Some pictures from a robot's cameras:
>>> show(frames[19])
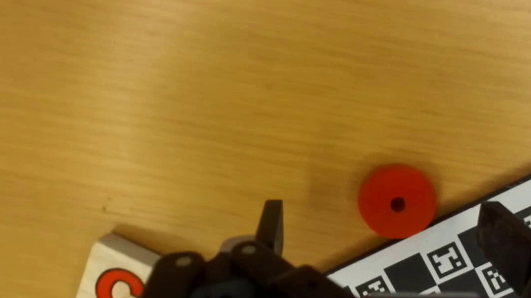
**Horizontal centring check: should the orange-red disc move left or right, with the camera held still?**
left

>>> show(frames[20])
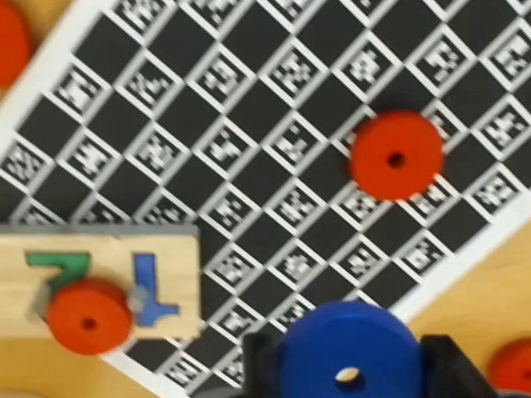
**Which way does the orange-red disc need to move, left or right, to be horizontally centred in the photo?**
right

